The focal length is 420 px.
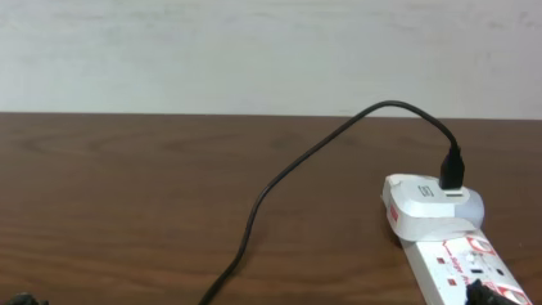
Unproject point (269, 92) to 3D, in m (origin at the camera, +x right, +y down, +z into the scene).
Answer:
(-0.004, -0.086, 0.608)

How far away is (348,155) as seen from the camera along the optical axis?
0.511 metres

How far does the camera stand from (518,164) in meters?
0.504

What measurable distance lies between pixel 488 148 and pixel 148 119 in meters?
0.456

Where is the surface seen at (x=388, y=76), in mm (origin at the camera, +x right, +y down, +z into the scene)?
(164, -105, 604)

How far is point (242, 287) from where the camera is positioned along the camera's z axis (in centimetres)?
31.6

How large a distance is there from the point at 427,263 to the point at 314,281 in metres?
0.087

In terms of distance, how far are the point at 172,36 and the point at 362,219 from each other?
1.167ft

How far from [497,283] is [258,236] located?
18.7 cm

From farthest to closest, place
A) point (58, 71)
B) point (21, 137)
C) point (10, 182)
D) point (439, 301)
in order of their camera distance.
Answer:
point (58, 71) → point (21, 137) → point (10, 182) → point (439, 301)

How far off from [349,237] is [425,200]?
0.073 metres

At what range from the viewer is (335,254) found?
352 mm

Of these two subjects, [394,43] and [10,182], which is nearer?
[10,182]

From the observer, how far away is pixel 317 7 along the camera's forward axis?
1.833ft

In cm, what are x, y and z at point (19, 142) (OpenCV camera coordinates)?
(-33.1, -1.4, 52.8)

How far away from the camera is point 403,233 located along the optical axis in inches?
13.61

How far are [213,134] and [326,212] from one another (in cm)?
21.5

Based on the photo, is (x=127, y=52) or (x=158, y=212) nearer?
(x=158, y=212)

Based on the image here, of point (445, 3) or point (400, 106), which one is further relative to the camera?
point (400, 106)

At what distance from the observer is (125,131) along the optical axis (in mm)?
559

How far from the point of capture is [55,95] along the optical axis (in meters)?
0.601

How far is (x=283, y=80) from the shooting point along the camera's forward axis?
0.601 meters

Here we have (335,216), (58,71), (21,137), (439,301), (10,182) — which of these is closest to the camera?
(439,301)
